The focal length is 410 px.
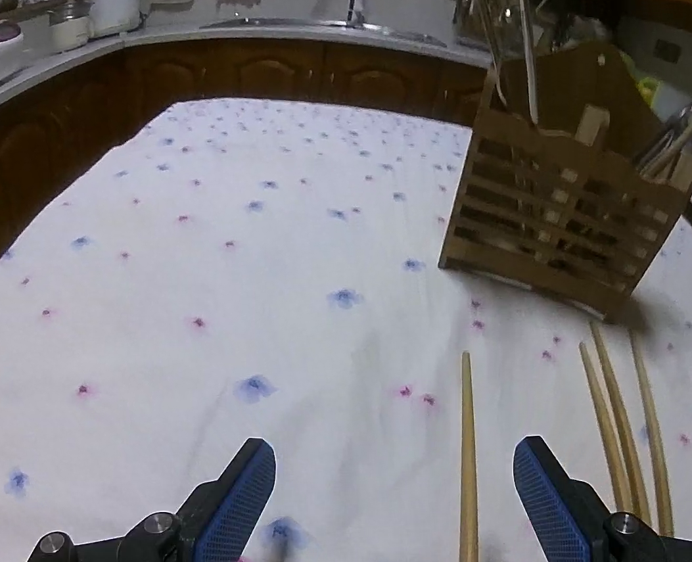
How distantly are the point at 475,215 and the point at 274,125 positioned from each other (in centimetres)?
30.5

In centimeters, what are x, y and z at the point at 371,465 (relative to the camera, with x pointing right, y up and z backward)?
(1.0, -7.7, -15.8)

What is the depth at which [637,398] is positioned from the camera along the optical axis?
0.651 ft

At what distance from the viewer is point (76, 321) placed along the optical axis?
200 millimetres

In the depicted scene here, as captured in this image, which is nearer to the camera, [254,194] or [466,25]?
[254,194]

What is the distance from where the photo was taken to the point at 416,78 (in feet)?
3.737

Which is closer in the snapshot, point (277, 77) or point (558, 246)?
point (558, 246)

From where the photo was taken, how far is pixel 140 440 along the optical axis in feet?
0.501

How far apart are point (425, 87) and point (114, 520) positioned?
1.291 metres

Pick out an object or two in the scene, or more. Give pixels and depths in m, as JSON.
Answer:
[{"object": "bench", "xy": [161, 313], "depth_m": 0.212}, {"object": "single chopstick", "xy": [466, 537], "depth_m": 0.134}, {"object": "wooden utensil holder", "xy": [562, 221], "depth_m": 0.226}]

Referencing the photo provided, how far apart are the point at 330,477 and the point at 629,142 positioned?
0.287 metres

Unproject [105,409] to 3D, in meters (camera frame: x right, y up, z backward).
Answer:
(-0.116, -0.056, -0.162)

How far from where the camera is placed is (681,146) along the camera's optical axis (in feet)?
0.618

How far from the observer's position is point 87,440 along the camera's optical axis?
0.148 m

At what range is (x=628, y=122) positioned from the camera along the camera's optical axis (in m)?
0.221

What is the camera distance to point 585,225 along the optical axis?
0.222m

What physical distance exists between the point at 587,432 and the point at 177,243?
0.916ft

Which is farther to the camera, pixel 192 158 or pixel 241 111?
pixel 241 111
